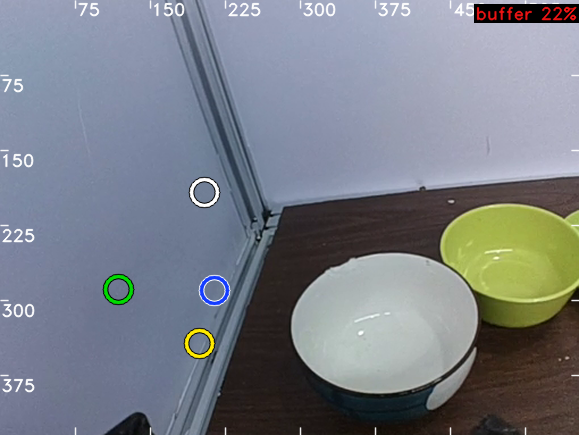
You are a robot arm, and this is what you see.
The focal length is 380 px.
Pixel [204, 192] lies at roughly 42.4 cm from the camera.
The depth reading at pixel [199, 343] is 34.4 cm.
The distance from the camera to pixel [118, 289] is 26.6 cm.
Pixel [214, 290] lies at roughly 40.2 cm from the camera.
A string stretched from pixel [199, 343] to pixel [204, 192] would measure 16.8 cm.
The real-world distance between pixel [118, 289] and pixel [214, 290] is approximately 14.6 cm.
